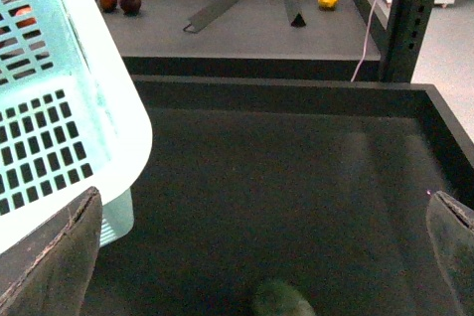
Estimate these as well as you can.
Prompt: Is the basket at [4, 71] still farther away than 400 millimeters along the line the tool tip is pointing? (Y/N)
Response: N

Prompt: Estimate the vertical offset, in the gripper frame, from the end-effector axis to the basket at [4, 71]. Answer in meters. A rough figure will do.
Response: 0.10 meters down

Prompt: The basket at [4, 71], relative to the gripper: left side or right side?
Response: Left

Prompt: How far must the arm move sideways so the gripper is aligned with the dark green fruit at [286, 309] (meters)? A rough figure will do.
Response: 0.05 meters right

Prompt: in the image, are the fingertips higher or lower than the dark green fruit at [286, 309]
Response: Higher

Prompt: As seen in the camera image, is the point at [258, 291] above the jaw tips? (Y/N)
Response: N

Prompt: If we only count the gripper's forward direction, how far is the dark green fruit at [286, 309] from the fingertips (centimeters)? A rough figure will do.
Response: Roughly 20 centimeters

